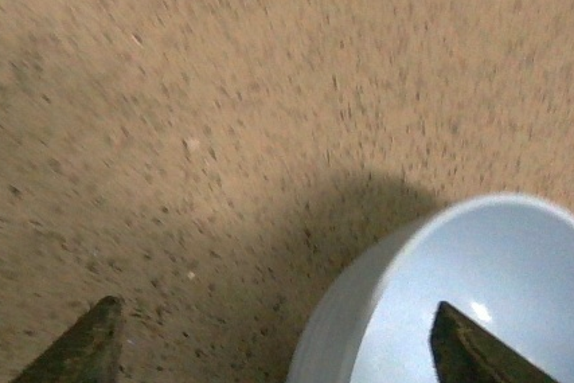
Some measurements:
sideways alignment to the blue bowl @ 547,304 (cm): 10.3 to the right
the blue bowl @ 547,304 ahead of fingertips along the tool axis (cm): 6.7
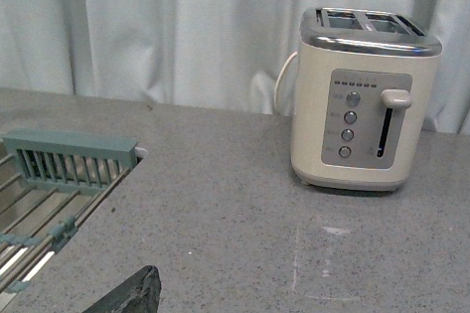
sideways alignment to the toaster @ 364,97 (cm): 7.5 to the right
the toaster @ 364,97 ahead of fingertips along the tool axis (cm): 34.3
